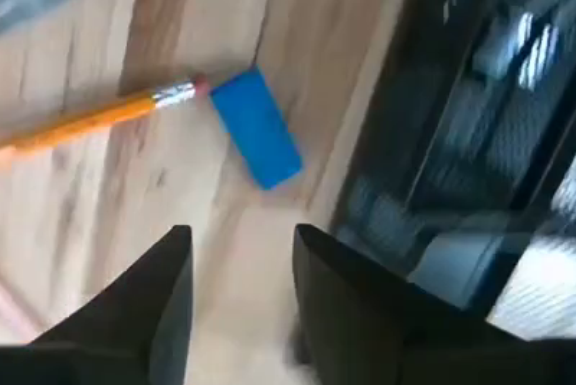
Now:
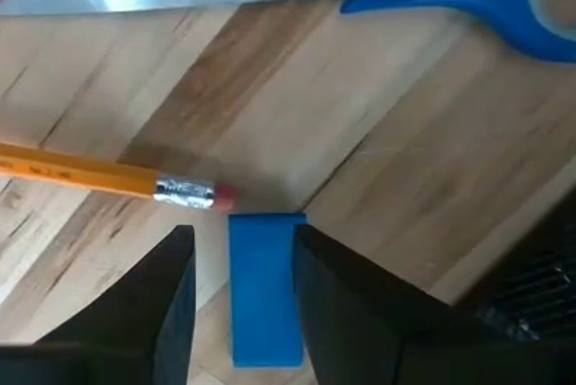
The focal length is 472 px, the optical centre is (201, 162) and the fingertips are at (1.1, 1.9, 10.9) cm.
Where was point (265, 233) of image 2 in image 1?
[239, 92]
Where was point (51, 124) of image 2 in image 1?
[61, 96]
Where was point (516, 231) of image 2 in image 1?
[397, 5]
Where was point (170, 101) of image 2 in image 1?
[131, 39]
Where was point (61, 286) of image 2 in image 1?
[125, 202]
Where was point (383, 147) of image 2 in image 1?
out of view
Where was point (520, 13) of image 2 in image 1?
out of view
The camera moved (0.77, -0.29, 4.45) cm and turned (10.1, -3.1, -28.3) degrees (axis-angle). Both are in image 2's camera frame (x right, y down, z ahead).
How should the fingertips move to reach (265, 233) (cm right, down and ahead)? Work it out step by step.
Same point in image 1: (239, 92)
Lens distortion: small
With the camera's turn undone = (239, 92) rotated by (-10.1, 3.1, 28.3) degrees = (272, 205)
Disparity in y = 205 - 233 = -28 px
Pixels from centre = 205 - 162 = 43 px
Depth = (focal length × move down - pixels from centre × move ahead) / disparity = (472 × (-0.29) - 43 × 4.45) / (-28) = (-136.88 - 191.35) / (-28) = -328.23 / (-28) = 11.7 cm
Right of the camera = (x - centre x) × depth / focal length = (265 - 201) × 11.7 / 472 = 1.6 cm
Down from the camera = (y - centre y) × depth / focal length = (233 - 162) × 11.7 / 472 = 1.8 cm
Offset = (right, down, depth) - fingertips = (1.6, 1.8, 11.7) - (1.1, 1.9, 10.9) = (0.5, -0.1, 0.8) cm
Would closing now pinch that exact spot? maybe
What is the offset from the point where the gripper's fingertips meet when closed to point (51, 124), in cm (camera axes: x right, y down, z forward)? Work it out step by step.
Same point in image 1: (61, 96)
Lens distortion: small
With the camera's turn undone = (61, 96) rotated by (-10.1, 3.1, 28.3) degrees = (116, 126)
Disparity in x = 116 - 51 = 65 px
Pixels from centre = 116 - 201 = -85 px
Depth = (focal length × move right - pixels from centre × move ahead) / disparity = (472 × 0.77 - (-85) × 4.45) / 65 = (363.44 - (-378.25)) / 65 = 741.69 / 65 = 11.4 cm
Right of the camera = (x - centre x) × depth / focal length = (51 - 201) × 11.4 / 472 = -3.6 cm
Down from the camera = (y - centre y) × depth / focal length = (124 - 162) × 11.4 / 472 = -0.9 cm
Offset = (right, down, depth) - fingertips = (-3.6, -0.9, 11.4) - (1.1, 1.9, 10.9) = (-4.7, -2.8, 0.5) cm
Would closing now pinch that exact spot? no
